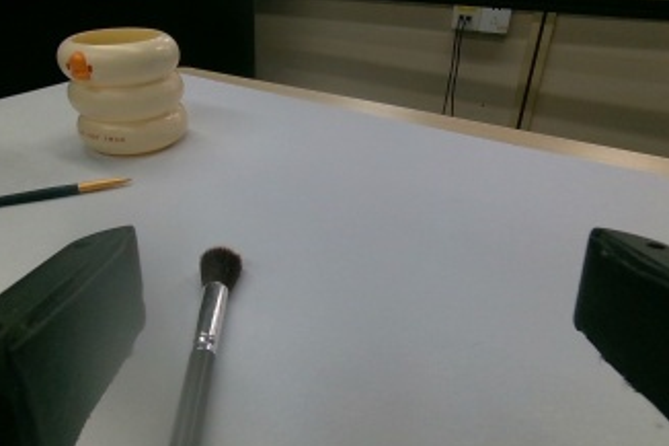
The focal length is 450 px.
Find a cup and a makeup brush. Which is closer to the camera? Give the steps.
Cup: at (124, 89), depth ≈ 37.9 cm
Makeup brush: at (204, 340), depth ≈ 21.4 cm
Comparison: 21.4 < 37.9
Closer to the camera: makeup brush
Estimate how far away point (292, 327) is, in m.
0.233
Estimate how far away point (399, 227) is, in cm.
31.2
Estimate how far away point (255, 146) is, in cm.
43.3
